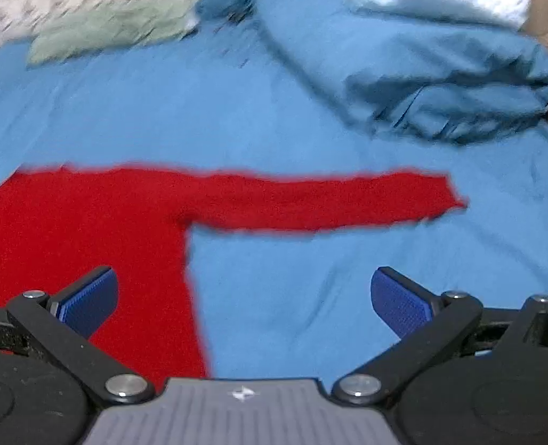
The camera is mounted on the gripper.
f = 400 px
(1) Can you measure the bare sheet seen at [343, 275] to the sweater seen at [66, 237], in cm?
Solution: ~40.3 centimetres
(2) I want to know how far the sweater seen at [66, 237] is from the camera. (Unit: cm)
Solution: ~53.9 centimetres
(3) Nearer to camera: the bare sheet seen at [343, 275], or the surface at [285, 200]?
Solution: the bare sheet seen at [343, 275]
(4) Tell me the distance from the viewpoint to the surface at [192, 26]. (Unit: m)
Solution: ~1.339 metres
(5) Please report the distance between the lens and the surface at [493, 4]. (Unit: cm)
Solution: ~59.2 centimetres
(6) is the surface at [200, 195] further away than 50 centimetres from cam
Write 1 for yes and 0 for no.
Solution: 1
